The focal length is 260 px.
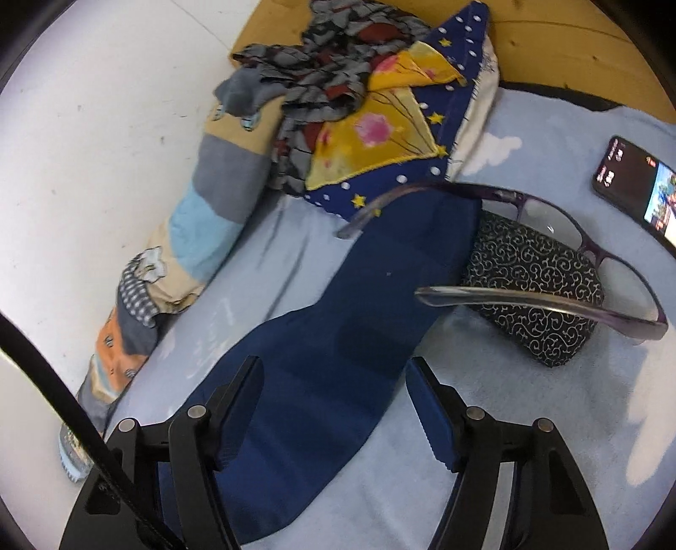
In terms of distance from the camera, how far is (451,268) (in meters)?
0.145

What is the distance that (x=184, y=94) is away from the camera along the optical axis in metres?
0.649

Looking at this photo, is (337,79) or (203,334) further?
(203,334)

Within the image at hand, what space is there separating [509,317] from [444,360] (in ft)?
0.156

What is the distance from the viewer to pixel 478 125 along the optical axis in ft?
0.590

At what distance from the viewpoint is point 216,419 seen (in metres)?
0.070

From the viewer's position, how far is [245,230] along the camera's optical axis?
1.532 feet

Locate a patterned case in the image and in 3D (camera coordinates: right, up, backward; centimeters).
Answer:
[532, 288], at (10.1, 0.1, -10.4)

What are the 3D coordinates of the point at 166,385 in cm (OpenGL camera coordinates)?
(-29.9, -17.0, -37.4)

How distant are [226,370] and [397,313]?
18.8 cm

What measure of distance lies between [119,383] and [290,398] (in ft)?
2.028

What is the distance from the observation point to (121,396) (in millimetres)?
529

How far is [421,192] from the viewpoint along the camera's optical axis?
0.575 ft

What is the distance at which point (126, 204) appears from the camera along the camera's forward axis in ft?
2.368

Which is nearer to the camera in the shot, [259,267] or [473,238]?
[473,238]

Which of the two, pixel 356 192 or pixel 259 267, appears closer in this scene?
pixel 356 192

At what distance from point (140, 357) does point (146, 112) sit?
861 millimetres

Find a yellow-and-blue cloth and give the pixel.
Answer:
(380, 127)

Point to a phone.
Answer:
(638, 186)

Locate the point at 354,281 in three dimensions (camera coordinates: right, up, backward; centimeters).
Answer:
(1.5, 0.7, -19.1)
